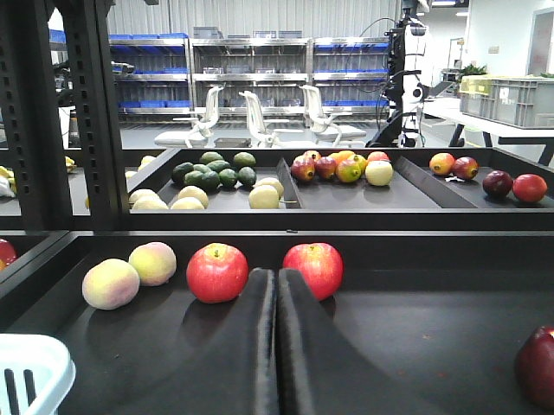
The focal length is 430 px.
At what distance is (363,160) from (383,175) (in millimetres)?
128

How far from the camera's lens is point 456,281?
2.487 ft

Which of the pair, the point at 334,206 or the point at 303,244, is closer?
the point at 303,244

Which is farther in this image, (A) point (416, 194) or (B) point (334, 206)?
(A) point (416, 194)

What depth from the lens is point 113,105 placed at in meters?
0.819

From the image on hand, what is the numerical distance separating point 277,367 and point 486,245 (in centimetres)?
77.4

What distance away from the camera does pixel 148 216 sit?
89.5cm

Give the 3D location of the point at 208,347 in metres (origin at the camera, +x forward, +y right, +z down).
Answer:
(0.079, -0.012, 0.028)

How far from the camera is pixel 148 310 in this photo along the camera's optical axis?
0.679 m

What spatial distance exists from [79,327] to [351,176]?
0.920m

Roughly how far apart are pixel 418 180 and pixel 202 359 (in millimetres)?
1341

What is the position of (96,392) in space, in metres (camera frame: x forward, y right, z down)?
(0.511, -0.210, 0.233)

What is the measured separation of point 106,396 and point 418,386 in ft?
1.201

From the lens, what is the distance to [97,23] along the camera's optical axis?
29.55 inches

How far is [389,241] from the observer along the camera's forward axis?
2.587 ft

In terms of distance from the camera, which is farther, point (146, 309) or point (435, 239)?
point (435, 239)

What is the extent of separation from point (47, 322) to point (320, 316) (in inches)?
26.40

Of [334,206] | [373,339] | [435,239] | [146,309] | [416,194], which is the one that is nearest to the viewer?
[373,339]

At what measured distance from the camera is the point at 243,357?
0.074m

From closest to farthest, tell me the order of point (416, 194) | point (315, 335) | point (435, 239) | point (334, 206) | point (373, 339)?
point (315, 335) → point (373, 339) → point (435, 239) → point (334, 206) → point (416, 194)

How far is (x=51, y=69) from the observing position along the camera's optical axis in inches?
31.35

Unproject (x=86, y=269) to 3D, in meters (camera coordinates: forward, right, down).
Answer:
(0.770, -0.336, 0.133)

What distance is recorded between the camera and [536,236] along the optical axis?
77.5 centimetres
